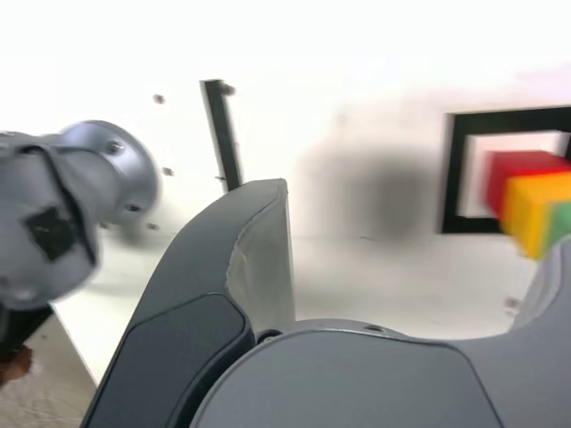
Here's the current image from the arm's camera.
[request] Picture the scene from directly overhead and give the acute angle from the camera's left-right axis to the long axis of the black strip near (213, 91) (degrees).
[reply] 83°
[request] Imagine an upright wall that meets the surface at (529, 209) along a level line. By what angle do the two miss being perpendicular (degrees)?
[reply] 87°
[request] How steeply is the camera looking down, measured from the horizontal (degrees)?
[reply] 59°
